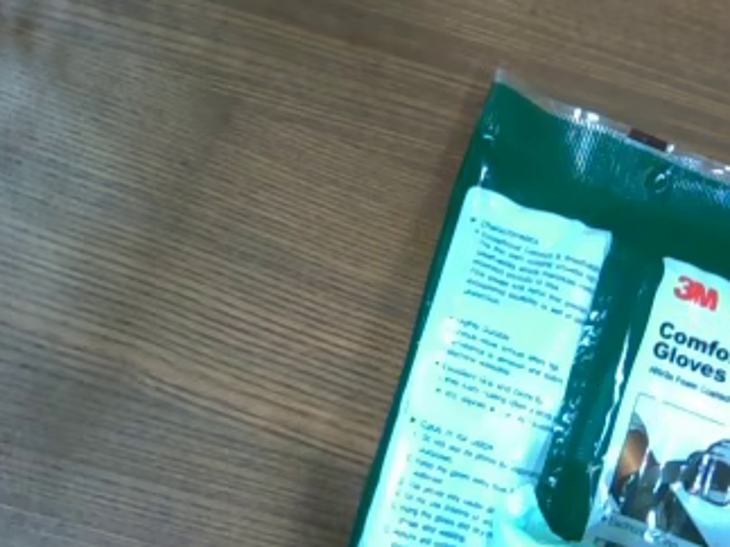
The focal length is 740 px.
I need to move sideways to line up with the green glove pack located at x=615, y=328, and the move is 8.0 centimetres to the right.
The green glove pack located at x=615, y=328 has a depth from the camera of 24.1 centimetres.
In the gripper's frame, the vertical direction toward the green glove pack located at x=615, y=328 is down.
